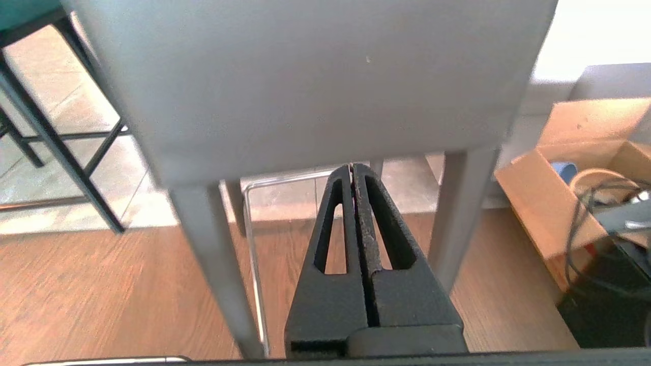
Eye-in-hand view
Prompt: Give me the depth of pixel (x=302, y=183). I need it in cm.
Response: 112.1cm

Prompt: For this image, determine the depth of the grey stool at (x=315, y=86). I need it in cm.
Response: 27.4cm

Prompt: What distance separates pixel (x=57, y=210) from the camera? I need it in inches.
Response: 40.8in

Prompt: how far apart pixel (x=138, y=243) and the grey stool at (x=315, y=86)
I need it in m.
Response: 0.893m

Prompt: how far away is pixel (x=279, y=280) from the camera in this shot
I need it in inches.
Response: 33.4in

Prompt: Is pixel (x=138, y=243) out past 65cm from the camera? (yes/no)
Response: yes

